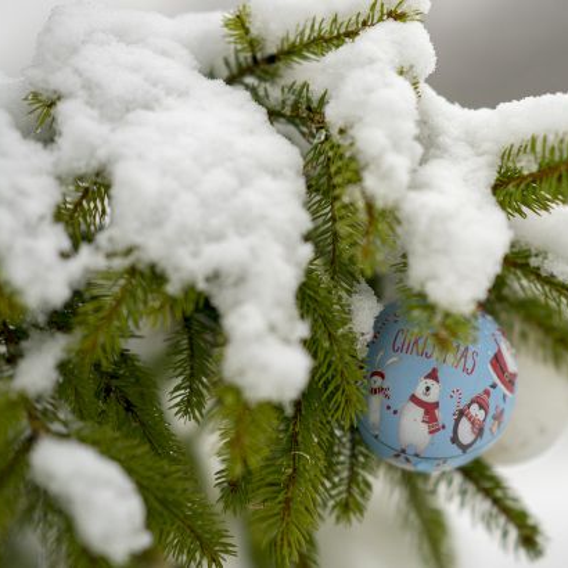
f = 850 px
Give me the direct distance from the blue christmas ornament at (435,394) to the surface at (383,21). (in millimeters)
168
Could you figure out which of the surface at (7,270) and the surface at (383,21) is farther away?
surface at (383,21)
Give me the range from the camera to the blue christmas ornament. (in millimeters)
385
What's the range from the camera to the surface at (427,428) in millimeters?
386
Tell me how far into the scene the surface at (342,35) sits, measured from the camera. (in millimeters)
377
